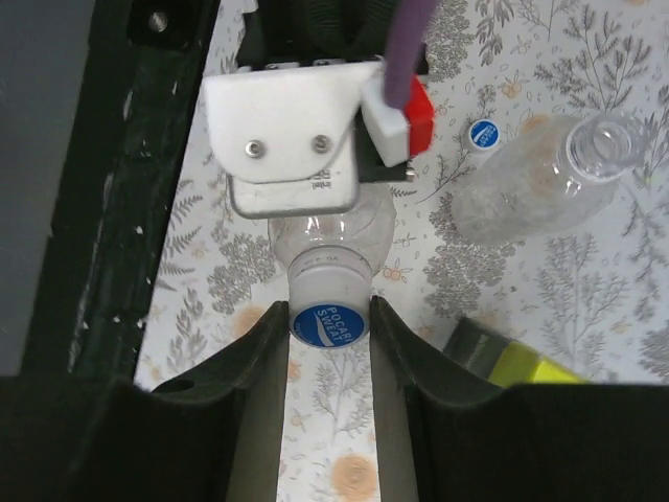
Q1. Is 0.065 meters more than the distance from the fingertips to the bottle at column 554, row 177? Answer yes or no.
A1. no

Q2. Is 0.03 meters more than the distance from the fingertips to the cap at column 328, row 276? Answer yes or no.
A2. yes

